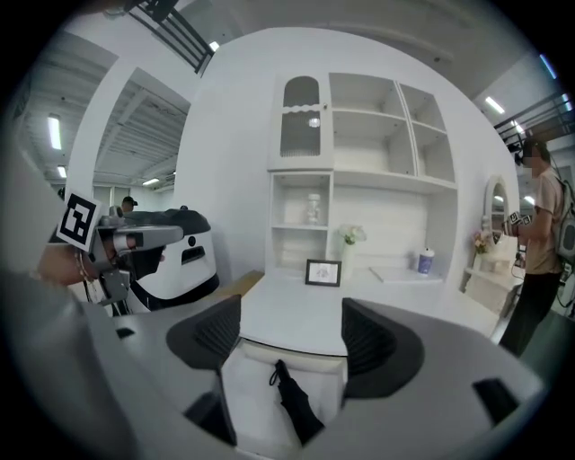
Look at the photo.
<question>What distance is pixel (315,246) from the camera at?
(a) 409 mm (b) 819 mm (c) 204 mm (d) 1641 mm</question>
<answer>(b)</answer>
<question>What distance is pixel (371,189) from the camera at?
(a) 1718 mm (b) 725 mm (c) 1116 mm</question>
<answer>(b)</answer>
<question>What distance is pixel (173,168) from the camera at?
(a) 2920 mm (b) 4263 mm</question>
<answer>(a)</answer>
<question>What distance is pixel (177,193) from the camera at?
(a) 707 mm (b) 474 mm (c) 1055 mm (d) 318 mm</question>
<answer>(c)</answer>
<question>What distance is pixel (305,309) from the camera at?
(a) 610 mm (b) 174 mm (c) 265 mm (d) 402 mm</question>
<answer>(d)</answer>
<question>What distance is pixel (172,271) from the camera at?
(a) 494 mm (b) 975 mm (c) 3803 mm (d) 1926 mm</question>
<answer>(a)</answer>
